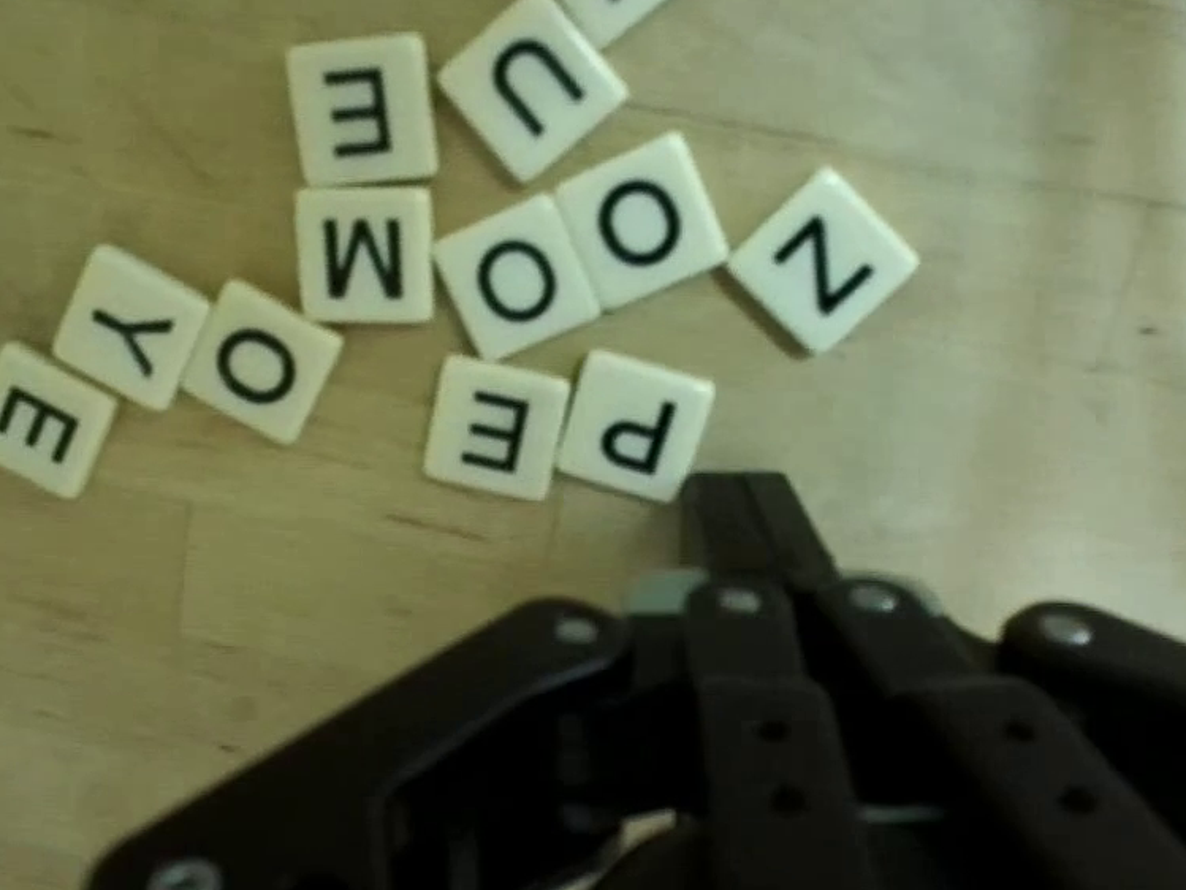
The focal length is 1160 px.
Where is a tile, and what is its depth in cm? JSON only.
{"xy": [531, 83], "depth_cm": 15.3}
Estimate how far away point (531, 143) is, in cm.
15.6
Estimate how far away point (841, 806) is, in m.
0.09
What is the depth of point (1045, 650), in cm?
11.7
